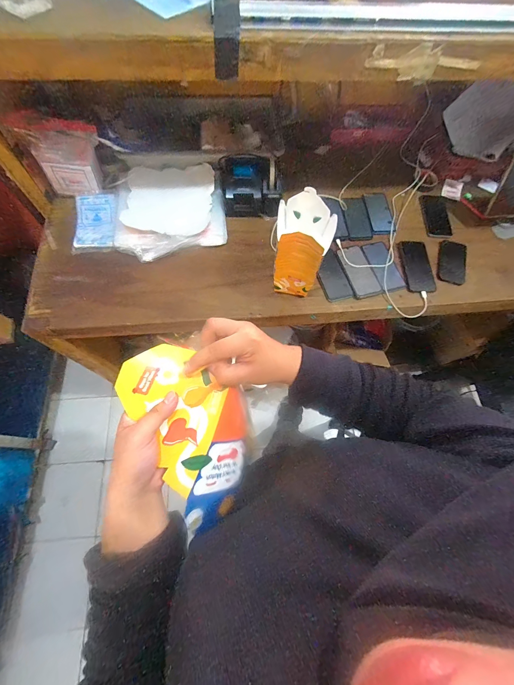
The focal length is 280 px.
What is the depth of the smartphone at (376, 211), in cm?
87.4
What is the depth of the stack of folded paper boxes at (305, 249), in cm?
68.4
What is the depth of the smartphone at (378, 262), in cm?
81.5
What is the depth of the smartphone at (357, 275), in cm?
79.2
